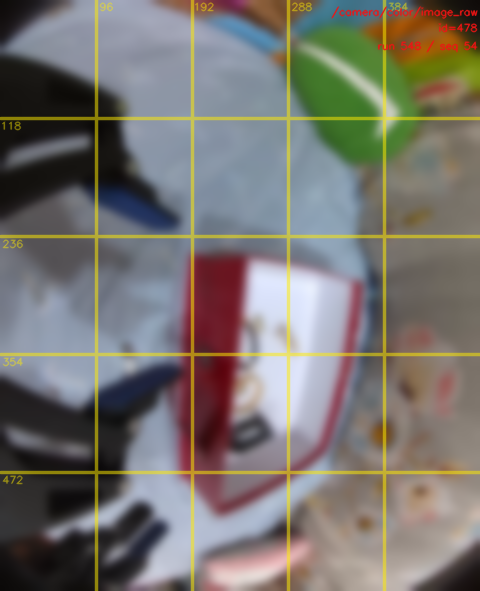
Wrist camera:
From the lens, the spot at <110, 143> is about 6.2 centimetres away.
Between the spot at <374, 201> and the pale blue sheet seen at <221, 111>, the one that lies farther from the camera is the spot at <374, 201>.
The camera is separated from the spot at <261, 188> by 29.3 centimetres.
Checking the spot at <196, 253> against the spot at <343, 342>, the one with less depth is the spot at <196, 253>.
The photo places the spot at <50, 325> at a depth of 15.3 centimetres.
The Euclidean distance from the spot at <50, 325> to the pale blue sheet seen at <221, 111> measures 32.7 centimetres.
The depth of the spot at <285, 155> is 31.7 centimetres.
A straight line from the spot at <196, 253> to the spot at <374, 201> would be 44.8 centimetres long.
